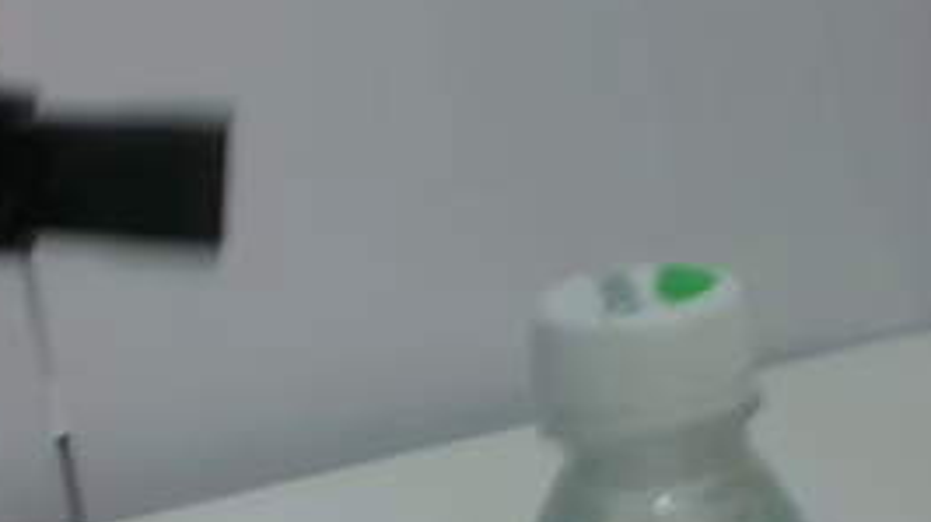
### Looking at the bottle cap, how wide is it?
A) 0.053 m
B) 0.031 m
C) 0.018 m
D) 0.090 m
B

### how far away is the bottle cap from the camera in this shot
A) 0.157 m
B) 0.296 m
B

